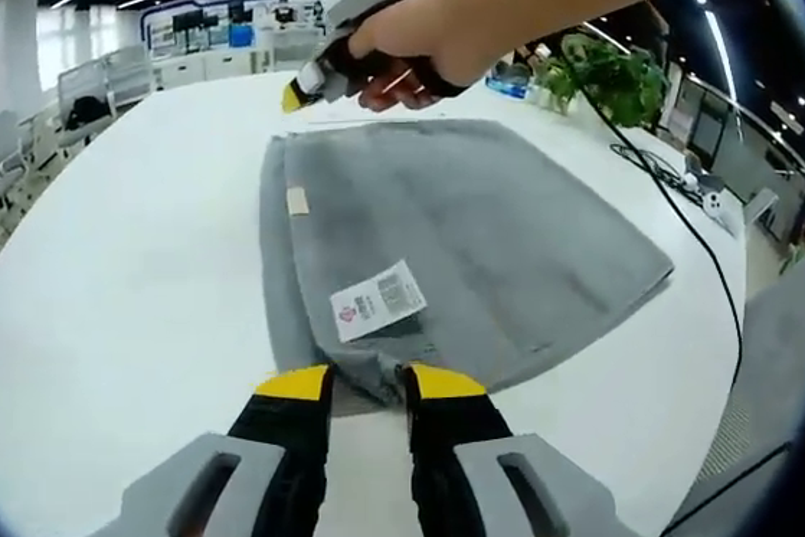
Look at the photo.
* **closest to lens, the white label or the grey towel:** the white label
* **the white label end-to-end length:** 4.9 cm
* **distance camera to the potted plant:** 55.2 cm
